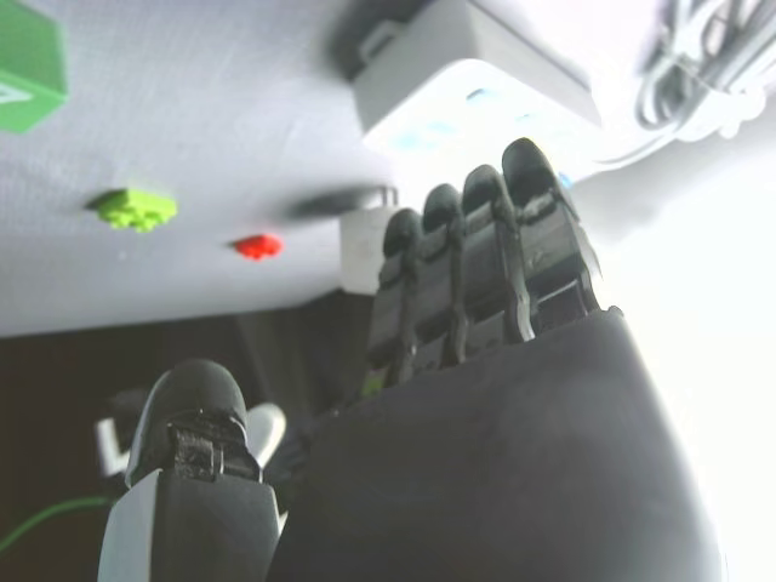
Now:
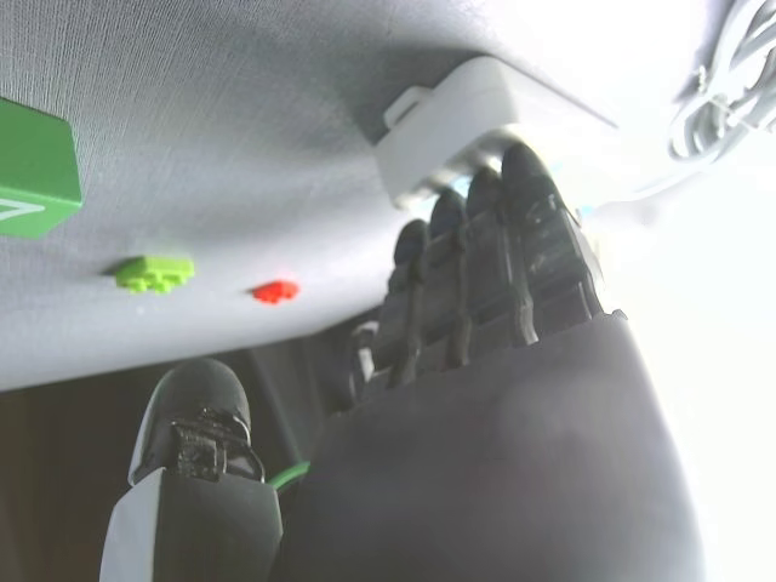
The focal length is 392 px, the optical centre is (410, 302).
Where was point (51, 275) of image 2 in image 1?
[35, 202]
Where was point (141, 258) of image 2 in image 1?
[124, 191]
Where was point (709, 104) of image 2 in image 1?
[676, 69]
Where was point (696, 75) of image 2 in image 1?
[660, 36]
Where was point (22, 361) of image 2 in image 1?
[3, 305]
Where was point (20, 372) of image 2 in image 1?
[0, 319]
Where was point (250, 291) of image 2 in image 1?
[233, 243]
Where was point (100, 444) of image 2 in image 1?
[79, 399]
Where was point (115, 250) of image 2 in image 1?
[99, 179]
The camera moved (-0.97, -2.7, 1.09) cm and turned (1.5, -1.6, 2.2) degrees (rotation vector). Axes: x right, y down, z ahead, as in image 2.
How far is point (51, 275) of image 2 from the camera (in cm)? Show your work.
Same point in image 1: (35, 202)
Lens distortion: too large to triangulate
Depth by eye ~ 20.2 cm
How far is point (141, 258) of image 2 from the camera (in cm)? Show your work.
Same point in image 1: (124, 191)
Lens distortion: small
Without the rotation = (124, 191) rotated by (-1.5, 1.6, -2.2) degrees = (139, 215)
Disparity in y = 215 - 258 = -43 px
Pixels from centre = 215 - 302 = -87 px
Depth = (focal length * move down - pixels from centre * move ahead) / disparity = (392 * (-2.7) - (-87) * 1.09) / (-43) = (-1058.4 - (-94.83)) / (-43) = -963.57 / (-43) = 22.4 cm
